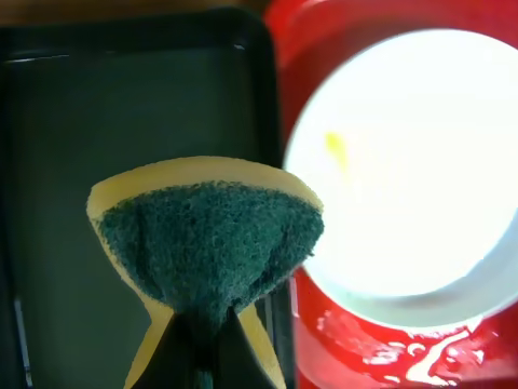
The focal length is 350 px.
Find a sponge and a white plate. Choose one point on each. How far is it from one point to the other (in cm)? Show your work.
Sponge: pixel (208, 220), depth ~ 7.9 cm
White plate: pixel (419, 151), depth ~ 23.4 cm
Gap in the image plane ~ 14.6 cm
Depth gap = 23.4 - 7.9 = 15.5 cm
Distance = sqrt(gap in the image plane**2 + depth gap**2) = sqrt(14.6**2 + 15.5**2) = 21.3 cm
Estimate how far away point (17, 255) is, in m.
0.236
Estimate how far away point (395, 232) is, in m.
0.240
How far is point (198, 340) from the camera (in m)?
0.071
